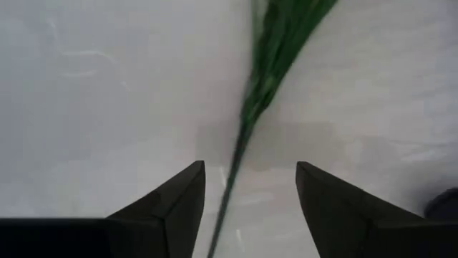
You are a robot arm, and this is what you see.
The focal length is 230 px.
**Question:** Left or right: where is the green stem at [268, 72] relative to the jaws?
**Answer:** right

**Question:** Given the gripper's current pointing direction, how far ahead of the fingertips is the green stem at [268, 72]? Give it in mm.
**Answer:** 73

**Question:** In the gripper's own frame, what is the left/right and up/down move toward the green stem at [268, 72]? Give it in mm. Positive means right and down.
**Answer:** (16, -36)

